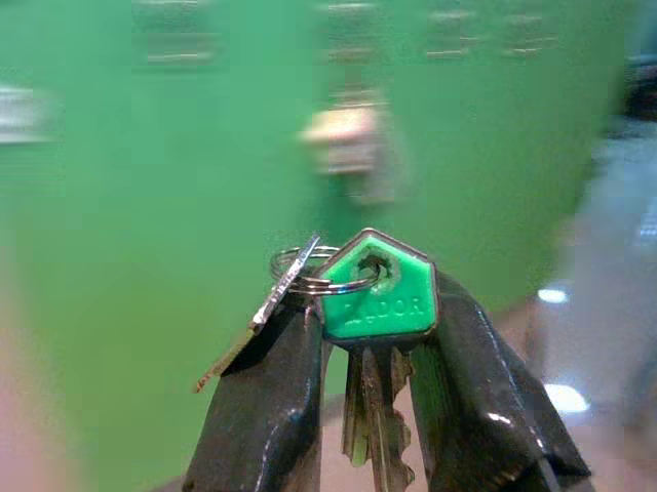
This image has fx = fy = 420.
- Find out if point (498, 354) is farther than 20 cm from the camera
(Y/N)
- N
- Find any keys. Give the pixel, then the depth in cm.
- (375, 297), 7.8 cm
